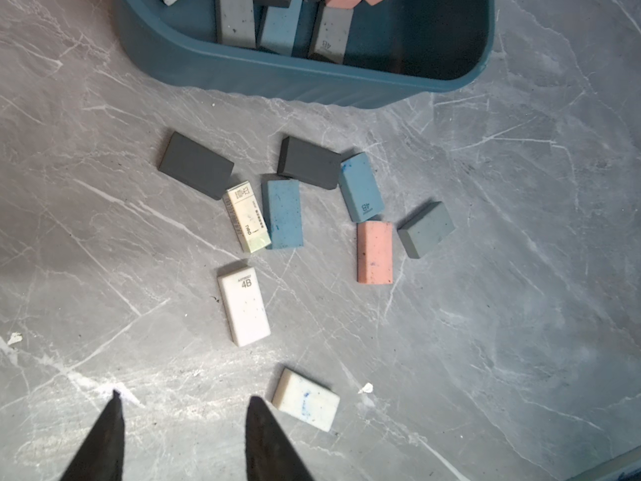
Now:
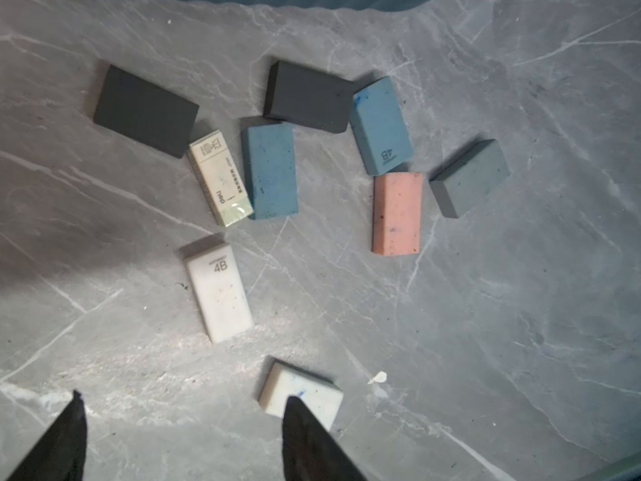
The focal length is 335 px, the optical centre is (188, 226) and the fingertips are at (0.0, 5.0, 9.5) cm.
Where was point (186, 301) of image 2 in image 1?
[218, 311]
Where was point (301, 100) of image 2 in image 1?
[304, 164]
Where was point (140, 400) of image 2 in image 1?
[177, 394]
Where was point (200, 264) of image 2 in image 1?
[230, 280]
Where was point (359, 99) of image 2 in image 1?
[345, 166]
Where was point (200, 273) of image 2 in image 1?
[230, 288]
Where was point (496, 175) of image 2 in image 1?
[444, 228]
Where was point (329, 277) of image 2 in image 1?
[326, 299]
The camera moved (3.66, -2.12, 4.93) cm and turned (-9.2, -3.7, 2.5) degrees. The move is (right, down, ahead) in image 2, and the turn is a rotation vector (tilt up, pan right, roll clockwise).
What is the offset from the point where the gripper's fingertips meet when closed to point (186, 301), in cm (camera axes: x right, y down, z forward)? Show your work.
In image 1: (218, 311)
Lens distortion: small
Corrected for the turn = (218, 311) rotated by (9.2, 3.7, -2.5) degrees = (241, 254)
Parallax in x = 241 - 186 = 55 px
Pixels from centre = 241 - 188 = 53 px
Depth = (focal length * move right - pixels from centre * move ahead) / parallax = (335 * 3.66 - 53 * 4.93) / 55 = (1226.1 - 261.29) / 55 = 964.81 / 55 = 17.5 cm
Right of the camera ~ -0.1 cm
Down from the camera ~ 3.7 cm
From the fingertips = (right, down, depth) - fingertips = (-0.1, 3.7, 17.5) - (0.0, 5.0, 9.5) = (-0.1, -1.3, 8.0) cm
Would closing now pinch that exact spot? no
